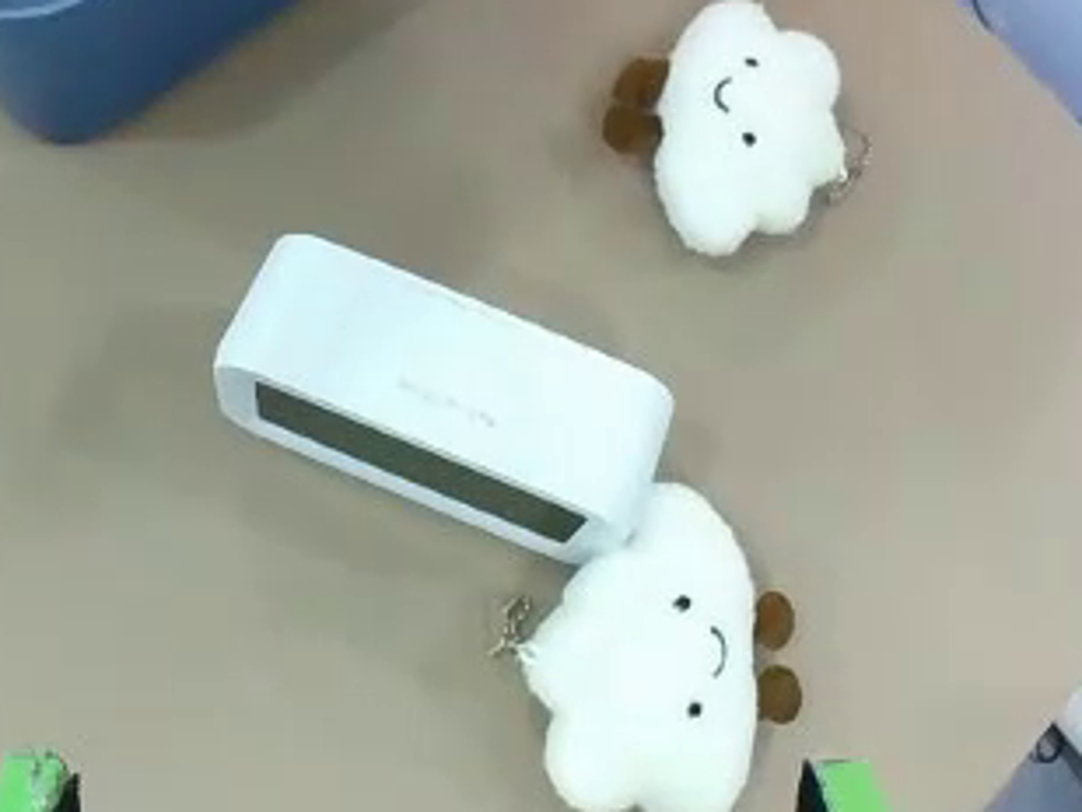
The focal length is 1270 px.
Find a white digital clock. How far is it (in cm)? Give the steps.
Position in the image: (362, 365)
Edge pixels: (235, 315), (650, 484)
Apparent size = √((650 - 235)² + (484 - 315)²) = 448 px
Physical size ≈ 13.3 cm
Distance = focal length · physical size / apparent size = 1270 · 13.3 / 448 = 37.7 cm
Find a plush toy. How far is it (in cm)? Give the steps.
Position in the image: (642, 663)
Edge pixels: (558, 794), (752, 582)
Apparent size = √((752 - 558)² + (794 - 582)²) = 287 px
Physical size ≈ 9.1 cm
Distance = focal length · physical size / apparent size = 1270 · 9.1 / 287 = 40.3 cm
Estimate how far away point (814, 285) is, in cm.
46.2
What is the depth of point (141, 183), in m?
0.452
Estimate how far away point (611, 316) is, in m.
0.452
